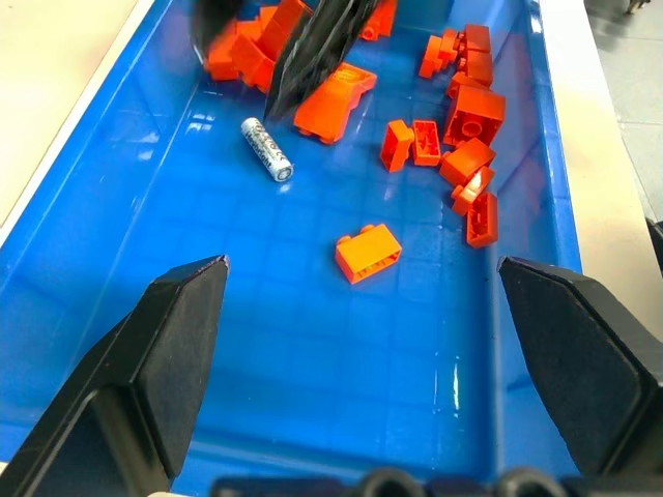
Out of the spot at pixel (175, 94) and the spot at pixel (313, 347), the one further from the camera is the spot at pixel (175, 94).
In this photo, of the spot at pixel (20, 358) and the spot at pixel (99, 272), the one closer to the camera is the spot at pixel (20, 358).
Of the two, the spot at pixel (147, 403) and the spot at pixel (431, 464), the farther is the spot at pixel (431, 464).
